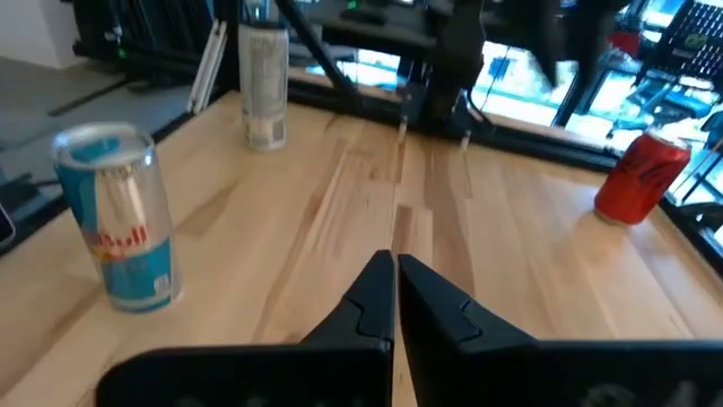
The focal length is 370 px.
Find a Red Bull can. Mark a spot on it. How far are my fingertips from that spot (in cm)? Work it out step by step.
Where the fingertips would meet: at (403, 267), depth ~ 10.9 cm
Red Bull can: at (116, 214), depth ~ 22.2 cm
Ahead = object depth - fingertip depth = 22.2 - 10.9 = 11.3 cm
Right of the fingertips ~ -16.4 cm
Down from the fingertips ~ -1.3 cm
Total distance = sqrt(ahead**2 + right**2 + down**2) = sqrt(11.3**2 + (-16.4)**2 + (-1.3)**2) = 20.0 cm
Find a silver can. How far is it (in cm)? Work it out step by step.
Pixel: (263, 85)
Edge pixels: (263, 22), (263, 150)
Span in pixels = 150 - 22 = 128 px
Real span ~ 15.5 cm
Depth = focal length * real span / span in pixels = 370 * 15.5 / 128 = 44.8 cm
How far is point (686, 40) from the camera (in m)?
1.819
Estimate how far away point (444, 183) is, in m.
0.512
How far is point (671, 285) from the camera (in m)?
0.421
